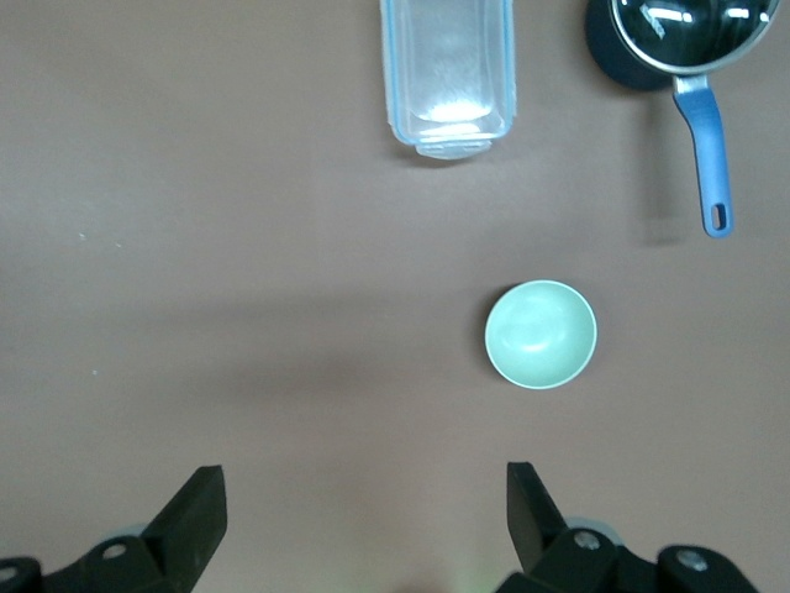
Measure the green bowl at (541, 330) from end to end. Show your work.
True span ≈ 13.6 cm
Opposite edges: (485, 334), (596, 334)
Span in the image = 596 - 485 = 111 px
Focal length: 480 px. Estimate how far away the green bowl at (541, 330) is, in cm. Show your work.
Distance from the camera = focal length · true span / span in the image = 480 · 13.6 / 111 = 58.8 cm
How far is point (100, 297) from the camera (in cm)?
63.1
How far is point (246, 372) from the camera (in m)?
0.645
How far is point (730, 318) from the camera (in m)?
0.619
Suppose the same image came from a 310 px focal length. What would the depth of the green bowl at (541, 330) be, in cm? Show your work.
Distance from the camera = focal length · true span / span in the image = 310 · 13.6 / 111 = 38.0 cm
